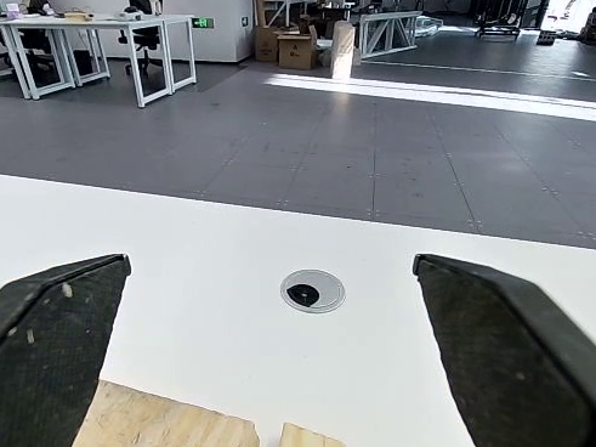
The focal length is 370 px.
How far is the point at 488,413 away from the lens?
0.227ft

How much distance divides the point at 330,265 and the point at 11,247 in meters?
0.338

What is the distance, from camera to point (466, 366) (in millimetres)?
77

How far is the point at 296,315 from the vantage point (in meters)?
0.309

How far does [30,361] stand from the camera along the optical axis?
0.192 feet

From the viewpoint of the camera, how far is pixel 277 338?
0.938ft

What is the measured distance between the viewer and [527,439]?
0.059m

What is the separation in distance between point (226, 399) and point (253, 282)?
11.9cm

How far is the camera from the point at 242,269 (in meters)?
0.357

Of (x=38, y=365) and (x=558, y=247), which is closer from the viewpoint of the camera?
(x=38, y=365)

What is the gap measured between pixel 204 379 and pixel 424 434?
147 mm

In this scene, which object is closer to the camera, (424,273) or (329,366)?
(424,273)

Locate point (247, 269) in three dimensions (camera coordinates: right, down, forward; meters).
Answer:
(-0.050, 0.045, 0.357)

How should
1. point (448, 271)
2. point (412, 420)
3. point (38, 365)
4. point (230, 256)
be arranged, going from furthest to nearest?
point (230, 256)
point (412, 420)
point (448, 271)
point (38, 365)

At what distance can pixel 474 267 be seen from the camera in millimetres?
82

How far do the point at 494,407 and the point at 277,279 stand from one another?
28.5 cm

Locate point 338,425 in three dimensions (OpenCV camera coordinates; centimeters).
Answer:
(2.5, 12.8, 22.9)

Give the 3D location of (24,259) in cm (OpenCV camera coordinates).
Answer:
(-27.7, 3.6, 35.8)

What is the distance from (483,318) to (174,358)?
0.246 m

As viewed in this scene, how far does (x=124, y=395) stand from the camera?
212 mm

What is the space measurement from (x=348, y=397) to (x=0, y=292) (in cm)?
22.8

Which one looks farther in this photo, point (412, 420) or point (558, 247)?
point (558, 247)

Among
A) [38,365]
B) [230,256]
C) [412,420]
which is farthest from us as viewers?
[230,256]
